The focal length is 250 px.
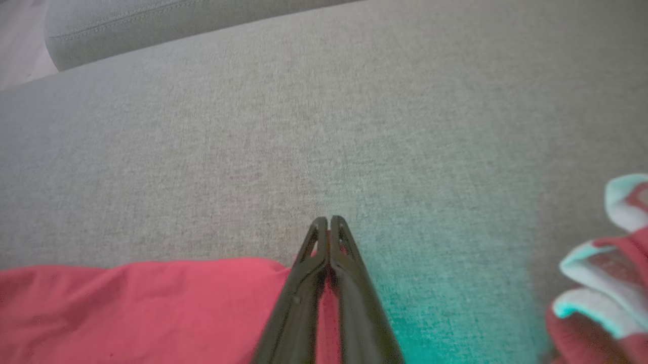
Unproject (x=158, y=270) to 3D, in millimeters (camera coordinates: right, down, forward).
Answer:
(-75, 31, 112)

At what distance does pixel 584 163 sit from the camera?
113 millimetres

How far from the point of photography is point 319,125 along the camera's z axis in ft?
0.46

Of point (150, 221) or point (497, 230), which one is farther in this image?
point (150, 221)

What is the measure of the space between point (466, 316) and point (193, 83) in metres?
0.21

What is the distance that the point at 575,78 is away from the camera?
0.444 ft

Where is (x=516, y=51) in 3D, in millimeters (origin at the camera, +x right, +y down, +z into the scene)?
(118, -92, 148)

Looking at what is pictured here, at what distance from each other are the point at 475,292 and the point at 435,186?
0.159 feet

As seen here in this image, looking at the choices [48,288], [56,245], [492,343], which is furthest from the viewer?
[56,245]

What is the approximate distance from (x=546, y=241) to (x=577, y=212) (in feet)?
0.07

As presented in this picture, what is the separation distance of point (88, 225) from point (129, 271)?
52 mm

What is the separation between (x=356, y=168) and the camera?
12.7 centimetres

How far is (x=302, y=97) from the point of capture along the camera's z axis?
0.15m

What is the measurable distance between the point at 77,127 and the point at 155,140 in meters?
0.08

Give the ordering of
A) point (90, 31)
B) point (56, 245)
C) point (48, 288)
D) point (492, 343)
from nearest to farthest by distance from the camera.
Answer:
point (492, 343)
point (48, 288)
point (56, 245)
point (90, 31)

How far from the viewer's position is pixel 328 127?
0.14 m

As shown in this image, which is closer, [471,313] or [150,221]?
[471,313]

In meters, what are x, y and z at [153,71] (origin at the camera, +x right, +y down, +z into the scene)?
(-0.133, -0.102, 0.190)

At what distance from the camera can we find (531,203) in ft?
0.36

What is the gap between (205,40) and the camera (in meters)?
0.20

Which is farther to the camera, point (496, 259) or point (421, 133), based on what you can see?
point (421, 133)

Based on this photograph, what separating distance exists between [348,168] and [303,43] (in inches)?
4.35

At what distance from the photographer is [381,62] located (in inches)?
6.10
